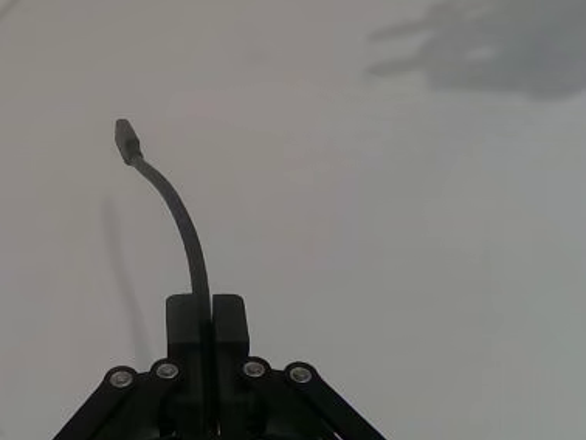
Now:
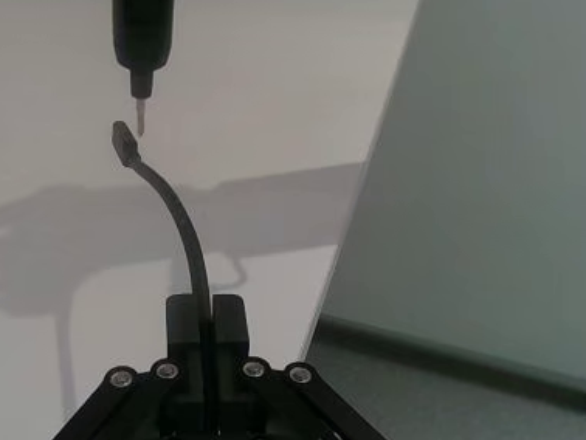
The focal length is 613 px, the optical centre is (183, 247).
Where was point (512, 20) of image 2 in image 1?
out of view
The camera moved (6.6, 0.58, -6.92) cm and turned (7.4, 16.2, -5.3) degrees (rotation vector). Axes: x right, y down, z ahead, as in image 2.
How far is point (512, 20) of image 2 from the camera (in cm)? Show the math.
Match in image 1: out of view, so can't triangulate
Depth ≈ 71.1 cm
